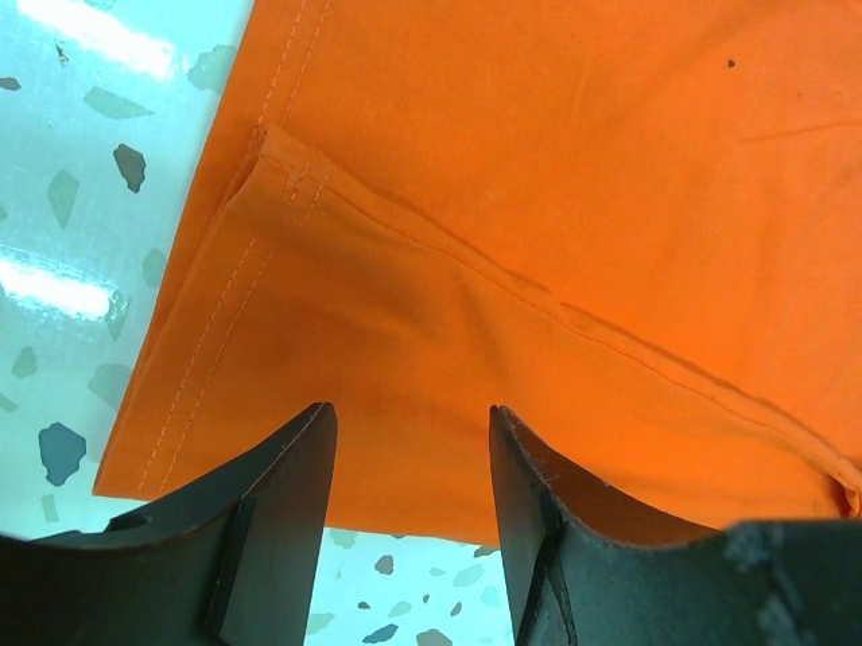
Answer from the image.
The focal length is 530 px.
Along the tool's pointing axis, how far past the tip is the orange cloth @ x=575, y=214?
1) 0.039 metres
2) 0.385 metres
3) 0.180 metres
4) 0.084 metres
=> 4)
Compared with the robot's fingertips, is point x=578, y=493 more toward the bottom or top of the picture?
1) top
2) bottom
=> 2)
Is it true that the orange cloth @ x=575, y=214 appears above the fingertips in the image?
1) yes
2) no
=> 1)
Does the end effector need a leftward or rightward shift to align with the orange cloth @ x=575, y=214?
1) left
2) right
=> 2)
